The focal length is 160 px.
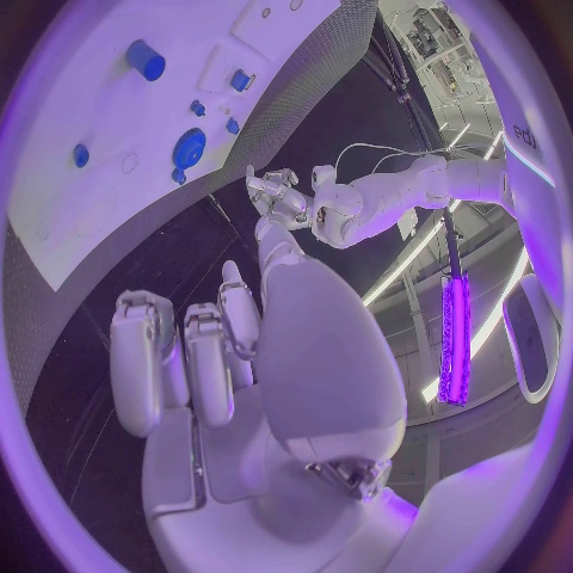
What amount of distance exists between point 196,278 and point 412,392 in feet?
10.874

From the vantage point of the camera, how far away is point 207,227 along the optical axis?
85.9cm

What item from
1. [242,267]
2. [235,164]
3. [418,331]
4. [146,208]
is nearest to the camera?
[146,208]

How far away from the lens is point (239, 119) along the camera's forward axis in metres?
0.256

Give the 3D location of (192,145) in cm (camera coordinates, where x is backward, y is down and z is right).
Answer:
(-18.6, -17.2, -13.5)

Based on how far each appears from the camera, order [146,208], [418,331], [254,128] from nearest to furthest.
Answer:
[146,208] → [254,128] → [418,331]

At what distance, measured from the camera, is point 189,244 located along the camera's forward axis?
0.776m

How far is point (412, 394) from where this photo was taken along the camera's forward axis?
1.974 meters

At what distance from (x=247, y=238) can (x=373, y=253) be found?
923 millimetres

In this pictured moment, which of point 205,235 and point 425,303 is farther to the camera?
point 425,303

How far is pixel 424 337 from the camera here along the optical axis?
1.729 meters

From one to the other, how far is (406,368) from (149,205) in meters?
3.422

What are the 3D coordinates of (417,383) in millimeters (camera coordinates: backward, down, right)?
(-1953, 1330, 2299)

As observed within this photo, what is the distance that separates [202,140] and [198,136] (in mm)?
12

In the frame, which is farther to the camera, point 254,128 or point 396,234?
point 396,234

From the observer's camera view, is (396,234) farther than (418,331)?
No

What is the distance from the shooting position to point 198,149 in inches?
7.91

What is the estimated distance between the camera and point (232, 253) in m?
0.957

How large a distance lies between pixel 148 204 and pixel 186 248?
0.628 metres

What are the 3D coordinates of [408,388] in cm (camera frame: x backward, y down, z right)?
(-207.1, 144.1, 222.9)

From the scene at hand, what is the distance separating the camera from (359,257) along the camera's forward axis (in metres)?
1.113

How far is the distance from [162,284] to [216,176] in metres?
0.559

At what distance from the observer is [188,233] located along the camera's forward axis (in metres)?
0.772
